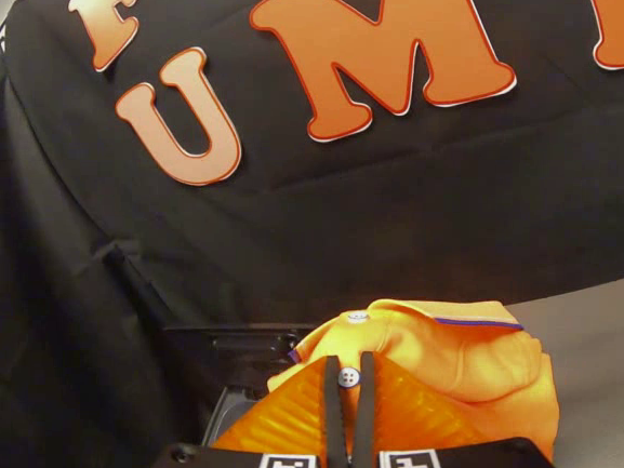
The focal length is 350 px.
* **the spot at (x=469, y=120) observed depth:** 511 millimetres.
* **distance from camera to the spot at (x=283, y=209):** 754 millimetres.
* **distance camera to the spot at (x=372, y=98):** 535 millimetres.
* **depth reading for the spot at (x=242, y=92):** 593 millimetres.
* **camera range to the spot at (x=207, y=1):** 489 millimetres.
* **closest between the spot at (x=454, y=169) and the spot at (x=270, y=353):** The spot at (x=270, y=353).
